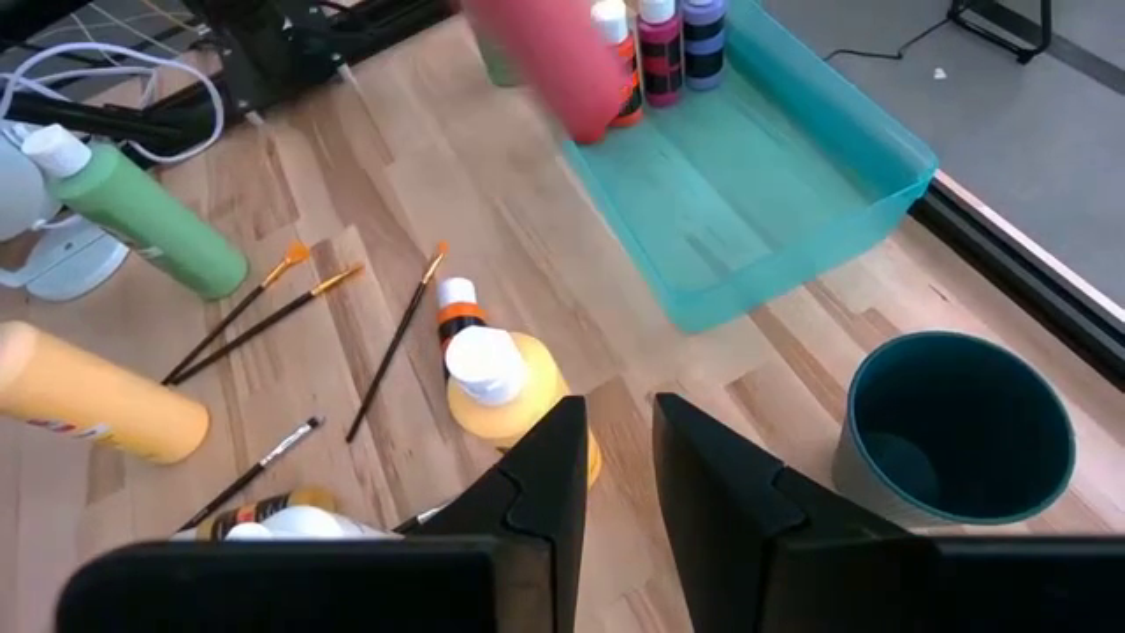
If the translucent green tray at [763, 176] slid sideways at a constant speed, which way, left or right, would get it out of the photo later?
left
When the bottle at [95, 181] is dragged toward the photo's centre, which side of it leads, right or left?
right
